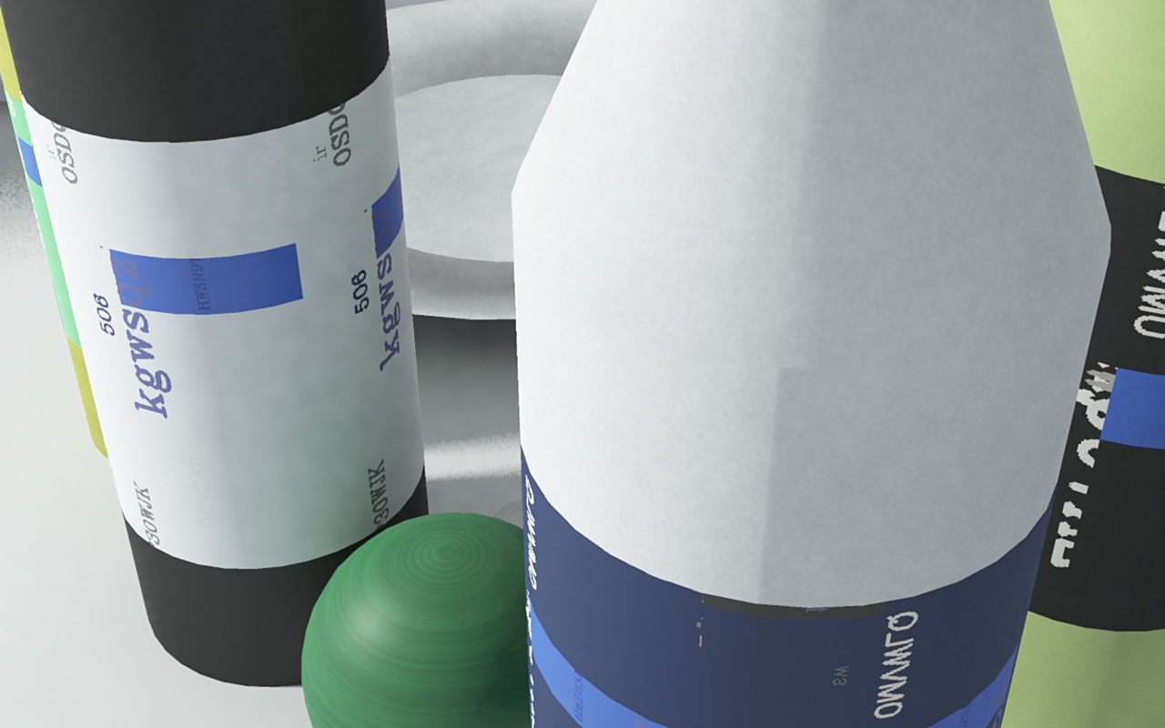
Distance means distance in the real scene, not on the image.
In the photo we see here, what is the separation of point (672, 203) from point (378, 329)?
0.178m

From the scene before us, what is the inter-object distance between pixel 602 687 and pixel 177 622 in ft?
0.628

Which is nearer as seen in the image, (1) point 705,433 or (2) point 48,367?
(1) point 705,433

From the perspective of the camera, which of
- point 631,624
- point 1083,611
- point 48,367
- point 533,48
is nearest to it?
point 631,624

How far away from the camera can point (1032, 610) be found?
337 mm

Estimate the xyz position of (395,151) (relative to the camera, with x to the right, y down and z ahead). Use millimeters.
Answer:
(-41, -46, 328)

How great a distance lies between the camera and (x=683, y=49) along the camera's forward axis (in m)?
0.163

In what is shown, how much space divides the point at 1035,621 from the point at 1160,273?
3.72 inches

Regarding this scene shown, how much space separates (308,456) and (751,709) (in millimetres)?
164

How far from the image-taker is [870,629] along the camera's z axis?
18.8 centimetres

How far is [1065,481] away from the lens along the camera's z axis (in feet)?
1.033

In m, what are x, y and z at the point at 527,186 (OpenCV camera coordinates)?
(-0.007, -0.022, 0.188)

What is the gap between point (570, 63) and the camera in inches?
7.38

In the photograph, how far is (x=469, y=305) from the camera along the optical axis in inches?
19.06

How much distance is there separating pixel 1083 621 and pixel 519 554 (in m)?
0.126

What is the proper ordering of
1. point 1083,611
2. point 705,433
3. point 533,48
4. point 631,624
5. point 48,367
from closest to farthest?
1. point 705,433
2. point 631,624
3. point 1083,611
4. point 48,367
5. point 533,48

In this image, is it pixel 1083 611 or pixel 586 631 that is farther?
pixel 1083 611

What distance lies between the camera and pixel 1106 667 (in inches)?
13.36

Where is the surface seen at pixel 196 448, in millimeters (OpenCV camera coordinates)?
(-84, 18, 330)

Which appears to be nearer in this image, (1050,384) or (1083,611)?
(1050,384)

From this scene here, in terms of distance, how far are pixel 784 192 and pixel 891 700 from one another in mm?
74

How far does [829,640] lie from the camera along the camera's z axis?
188 millimetres

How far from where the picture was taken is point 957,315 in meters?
0.165
